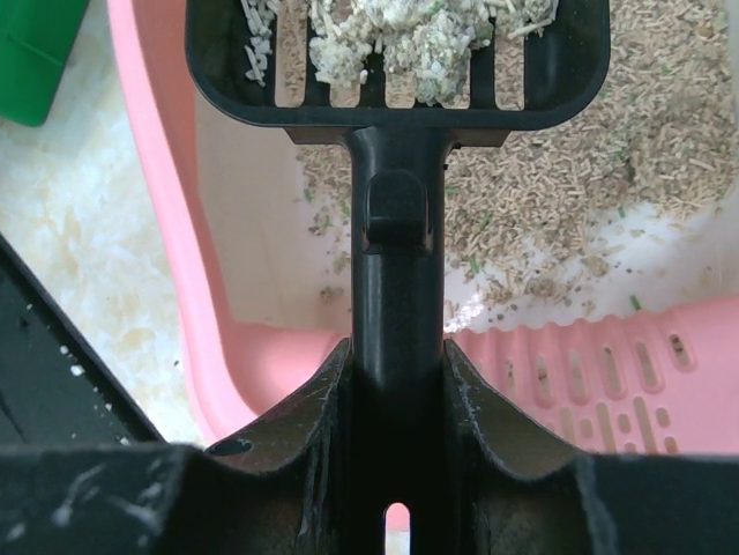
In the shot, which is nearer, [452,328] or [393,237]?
[393,237]

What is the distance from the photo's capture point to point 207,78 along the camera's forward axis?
123 mm

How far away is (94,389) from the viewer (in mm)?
349

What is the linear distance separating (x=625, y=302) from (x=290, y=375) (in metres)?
0.17

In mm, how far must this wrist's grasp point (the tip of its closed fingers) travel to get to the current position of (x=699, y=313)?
107

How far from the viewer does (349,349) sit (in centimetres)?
13.3

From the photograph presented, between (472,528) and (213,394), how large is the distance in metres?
0.15

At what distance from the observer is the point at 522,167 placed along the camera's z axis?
0.857 ft

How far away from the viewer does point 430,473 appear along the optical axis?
0.378 feet

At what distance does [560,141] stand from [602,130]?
0.02m

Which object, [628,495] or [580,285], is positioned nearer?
[628,495]

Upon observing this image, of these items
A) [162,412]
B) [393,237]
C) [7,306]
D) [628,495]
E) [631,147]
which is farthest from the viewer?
[7,306]

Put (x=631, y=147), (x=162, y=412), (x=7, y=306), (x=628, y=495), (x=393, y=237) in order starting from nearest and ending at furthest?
(x=628, y=495)
(x=393, y=237)
(x=631, y=147)
(x=162, y=412)
(x=7, y=306)

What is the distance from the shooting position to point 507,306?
0.866 feet

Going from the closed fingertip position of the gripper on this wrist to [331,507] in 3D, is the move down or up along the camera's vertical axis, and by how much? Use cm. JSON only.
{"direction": "down", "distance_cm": 1.7}

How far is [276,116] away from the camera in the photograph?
120 millimetres

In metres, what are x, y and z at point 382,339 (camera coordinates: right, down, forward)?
(0.003, 0.014, 0.117)

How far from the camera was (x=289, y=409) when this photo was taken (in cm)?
9.5

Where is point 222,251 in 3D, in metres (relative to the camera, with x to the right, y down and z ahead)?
(-0.061, -0.011, 0.215)

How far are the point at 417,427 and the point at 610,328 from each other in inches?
4.00

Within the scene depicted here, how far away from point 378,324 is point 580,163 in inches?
7.35

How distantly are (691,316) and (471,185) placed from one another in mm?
136

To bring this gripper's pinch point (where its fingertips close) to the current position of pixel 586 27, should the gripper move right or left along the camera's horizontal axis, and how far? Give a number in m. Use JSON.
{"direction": "right", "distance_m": 0.044}

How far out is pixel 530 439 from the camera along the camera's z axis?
3.06 inches

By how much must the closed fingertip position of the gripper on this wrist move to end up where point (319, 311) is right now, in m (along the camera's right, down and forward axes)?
(-0.039, -0.001, 0.152)

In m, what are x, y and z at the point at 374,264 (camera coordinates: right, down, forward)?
(0.001, -0.003, 0.117)
